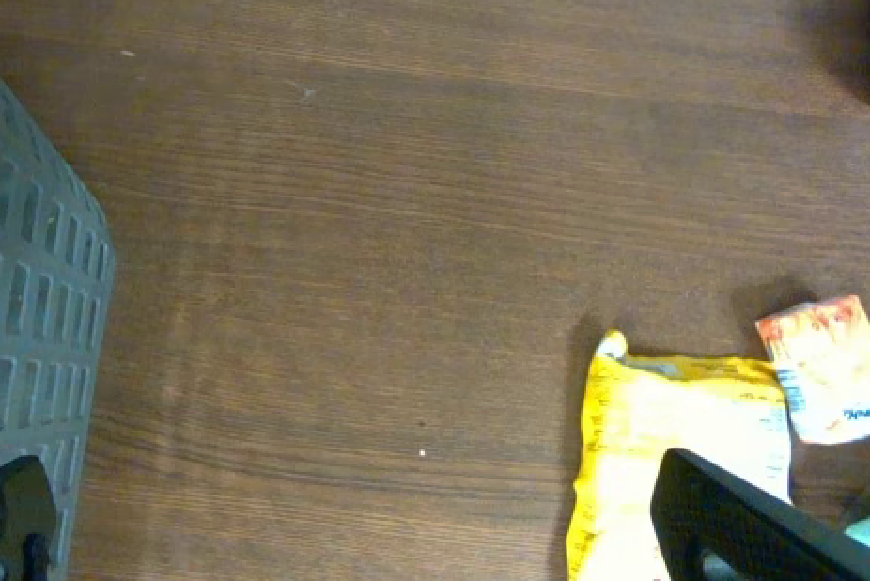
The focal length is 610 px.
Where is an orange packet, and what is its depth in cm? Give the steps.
Location: (837, 380)
Edges: (809, 303), (859, 439)
Span in the image = √((859 - 809)² + (439 - 303)²) = 145 px
Real span ≈ 7.9 cm
Distance from the camera = focal length × real span / span in the image = 610 × 7.9 / 145 = 33.2 cm
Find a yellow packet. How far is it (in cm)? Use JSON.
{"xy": [696, 403], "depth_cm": 34.4}
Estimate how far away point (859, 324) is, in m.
0.35
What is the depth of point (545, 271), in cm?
38.5
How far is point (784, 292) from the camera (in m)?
0.38
